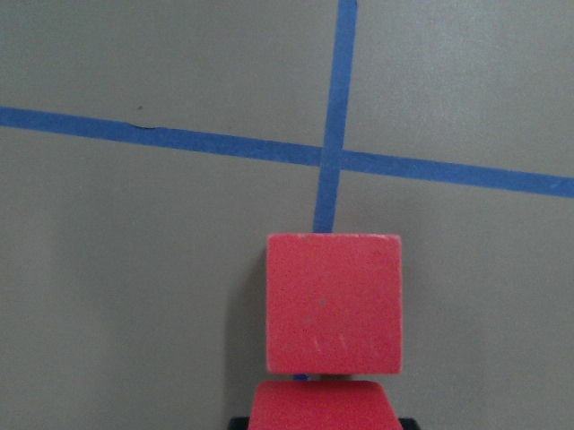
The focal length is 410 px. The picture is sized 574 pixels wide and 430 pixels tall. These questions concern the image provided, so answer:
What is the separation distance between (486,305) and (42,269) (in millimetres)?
217

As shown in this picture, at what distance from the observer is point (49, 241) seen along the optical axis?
20.5 centimetres

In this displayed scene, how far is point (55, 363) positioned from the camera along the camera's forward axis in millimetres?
201

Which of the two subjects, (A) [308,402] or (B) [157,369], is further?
(B) [157,369]

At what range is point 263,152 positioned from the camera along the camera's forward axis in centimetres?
20.5

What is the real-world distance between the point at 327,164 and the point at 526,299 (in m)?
0.115

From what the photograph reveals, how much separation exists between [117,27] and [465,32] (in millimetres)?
176

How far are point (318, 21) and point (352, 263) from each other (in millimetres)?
129

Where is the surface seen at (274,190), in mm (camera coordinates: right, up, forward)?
(-6, 11, 204)

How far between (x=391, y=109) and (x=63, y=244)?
0.176m

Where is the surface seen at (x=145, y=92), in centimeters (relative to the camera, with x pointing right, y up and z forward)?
(-7.1, 6.1, 20.9)

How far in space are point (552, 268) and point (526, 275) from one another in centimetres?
1.3

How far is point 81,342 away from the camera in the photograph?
0.659ft

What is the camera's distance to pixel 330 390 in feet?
0.525

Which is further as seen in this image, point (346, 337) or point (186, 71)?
point (186, 71)

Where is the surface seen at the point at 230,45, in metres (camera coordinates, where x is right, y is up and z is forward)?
(-0.029, 0.085, 0.209)

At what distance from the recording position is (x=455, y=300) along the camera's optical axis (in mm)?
199

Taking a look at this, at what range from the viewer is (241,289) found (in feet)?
0.659

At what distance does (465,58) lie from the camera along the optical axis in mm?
206

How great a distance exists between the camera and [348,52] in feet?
0.682
